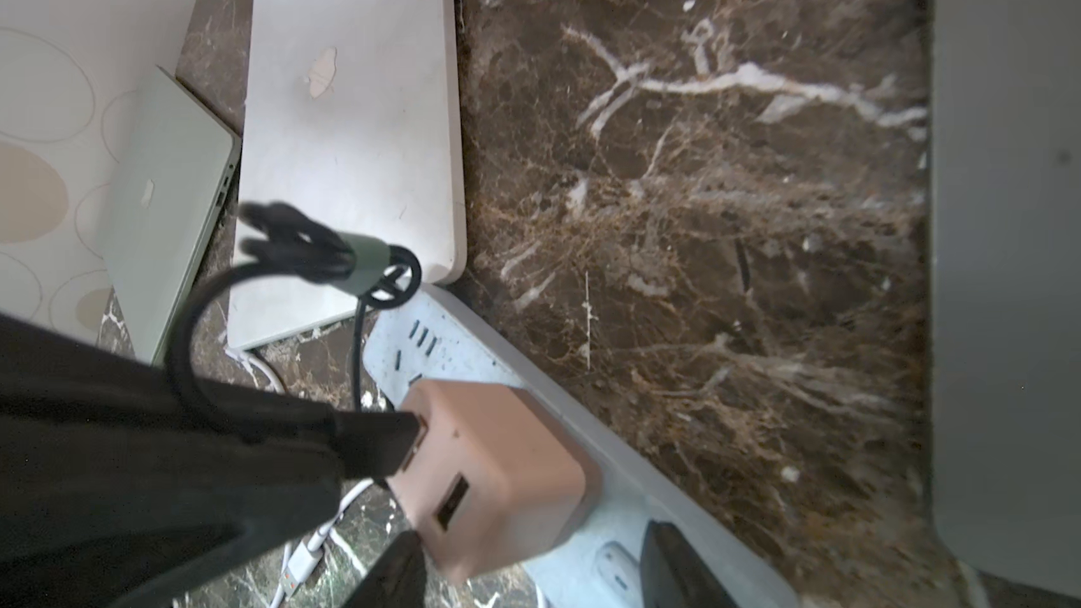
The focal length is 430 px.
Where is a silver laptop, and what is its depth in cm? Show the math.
Pixel: (179, 164)
Edges: (130, 337), (195, 97)
Span in pixels = √((195 - 130)² + (337 - 97)²) = 249 px
Actual span ≈ 22.0 cm
Depth = focal length · actual span / span in pixels = 430 · 22.0 / 249 = 38.0 cm
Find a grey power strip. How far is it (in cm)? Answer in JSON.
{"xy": [430, 339], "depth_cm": 16.7}
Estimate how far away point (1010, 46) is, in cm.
10.1
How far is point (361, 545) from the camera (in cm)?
21.4
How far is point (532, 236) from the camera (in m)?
0.18
